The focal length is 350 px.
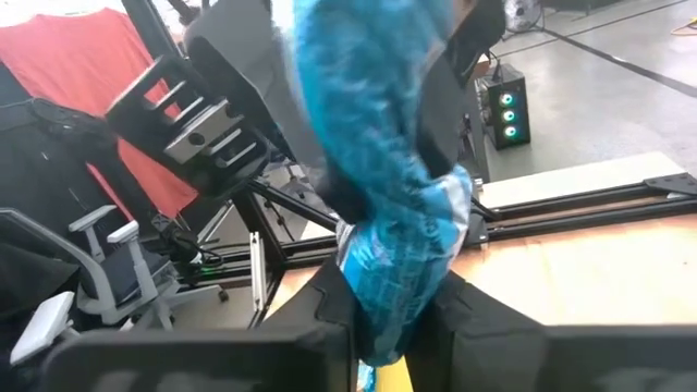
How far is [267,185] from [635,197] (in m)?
0.619

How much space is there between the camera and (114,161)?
2.056 feet

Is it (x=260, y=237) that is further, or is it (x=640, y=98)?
(x=640, y=98)

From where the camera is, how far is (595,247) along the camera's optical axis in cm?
52.1

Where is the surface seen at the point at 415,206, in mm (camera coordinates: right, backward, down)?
(12, -62, 2)

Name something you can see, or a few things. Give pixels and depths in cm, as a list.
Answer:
- shiny blue Granola Bar [375, 163]: 5.8 cm

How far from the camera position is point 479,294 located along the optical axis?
0.068m

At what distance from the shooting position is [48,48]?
211.0 centimetres

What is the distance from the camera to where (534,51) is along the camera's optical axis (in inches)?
160.12

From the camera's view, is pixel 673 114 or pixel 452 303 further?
pixel 673 114

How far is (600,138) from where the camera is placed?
2153 mm

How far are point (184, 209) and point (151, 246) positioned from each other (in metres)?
2.270

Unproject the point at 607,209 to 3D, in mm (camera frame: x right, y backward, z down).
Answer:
(418, -559, 25)

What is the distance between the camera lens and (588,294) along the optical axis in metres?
0.462

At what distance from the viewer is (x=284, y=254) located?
74.0 centimetres

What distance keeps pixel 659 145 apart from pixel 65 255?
2.912 meters

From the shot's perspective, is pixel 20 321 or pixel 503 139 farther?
pixel 503 139

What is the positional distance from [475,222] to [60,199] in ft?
7.054
